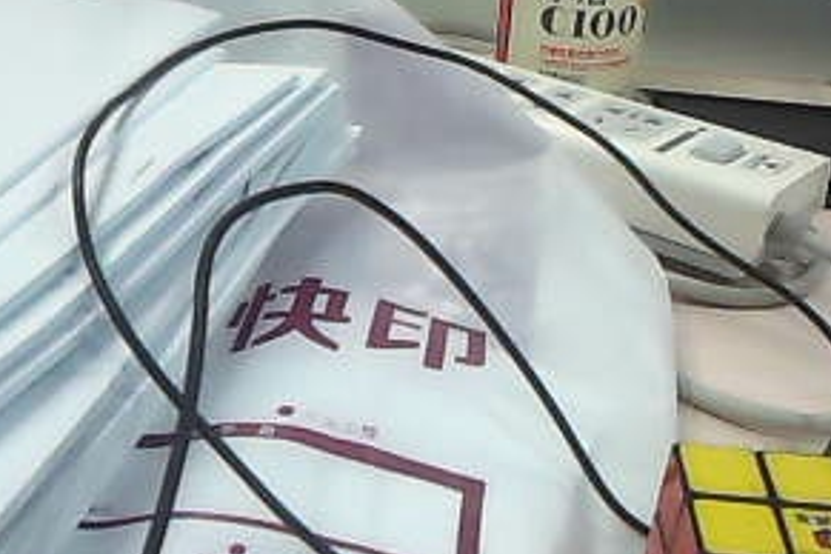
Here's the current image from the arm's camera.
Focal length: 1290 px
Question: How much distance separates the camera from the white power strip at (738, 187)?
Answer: 44.2 cm

